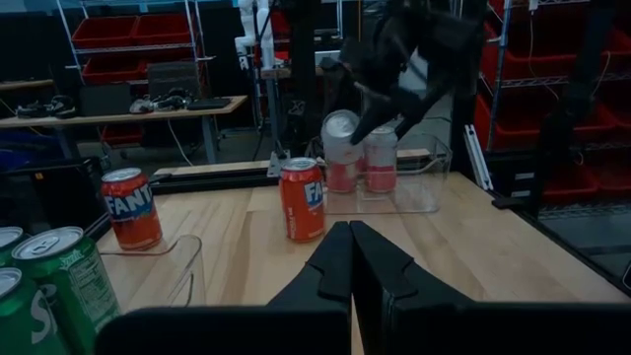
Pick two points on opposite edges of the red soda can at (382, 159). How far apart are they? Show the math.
Actual size ≈ 5.3 cm
Opposite edges: (366, 159), (395, 159)
Size in pixels = 395 - 366 = 29 px
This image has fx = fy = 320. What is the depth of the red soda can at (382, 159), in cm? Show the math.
Depth = focal length × actual size / size in pixels = 320 × 5.3 / 29 = 58.5 cm
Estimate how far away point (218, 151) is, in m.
3.26
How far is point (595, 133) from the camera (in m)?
1.58
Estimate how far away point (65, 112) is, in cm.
260.4
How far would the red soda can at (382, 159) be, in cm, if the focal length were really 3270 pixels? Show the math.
Depth = focal length × actual size / size in pixels = 3270 × 5.3 / 29 = 597.6 cm
